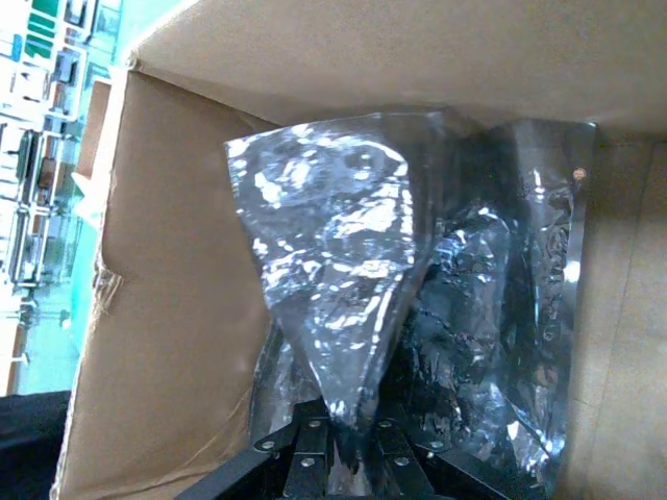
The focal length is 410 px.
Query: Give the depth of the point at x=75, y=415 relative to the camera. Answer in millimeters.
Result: Roughly 206 millimeters
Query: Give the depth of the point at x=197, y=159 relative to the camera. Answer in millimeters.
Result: Roughly 227 millimeters
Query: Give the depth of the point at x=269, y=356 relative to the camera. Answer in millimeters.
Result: Roughly 263 millimeters
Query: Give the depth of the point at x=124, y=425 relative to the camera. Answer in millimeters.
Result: Roughly 221 millimeters
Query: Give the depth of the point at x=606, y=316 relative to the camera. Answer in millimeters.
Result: Roughly 175 millimeters
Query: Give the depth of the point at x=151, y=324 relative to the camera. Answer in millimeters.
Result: Roughly 222 millimeters
